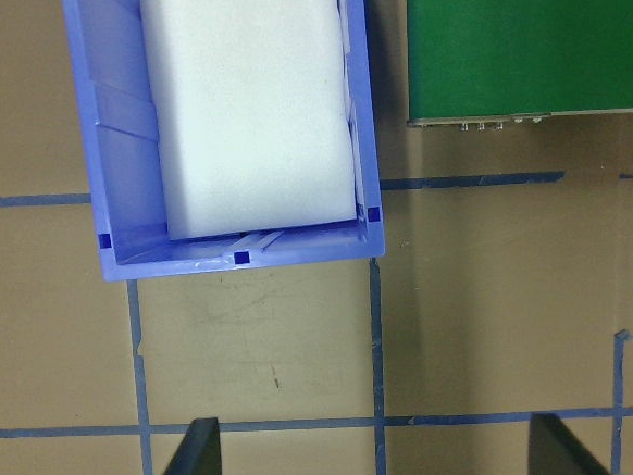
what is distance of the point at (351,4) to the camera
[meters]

Roughly 0.348m.

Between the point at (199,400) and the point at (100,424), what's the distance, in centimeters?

10.8cm

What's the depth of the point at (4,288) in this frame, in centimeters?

51.4cm, roughly.

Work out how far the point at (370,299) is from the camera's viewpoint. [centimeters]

49.1cm, roughly.

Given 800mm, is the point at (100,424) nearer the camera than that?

Yes

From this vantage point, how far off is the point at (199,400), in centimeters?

It's about 51.4cm away.

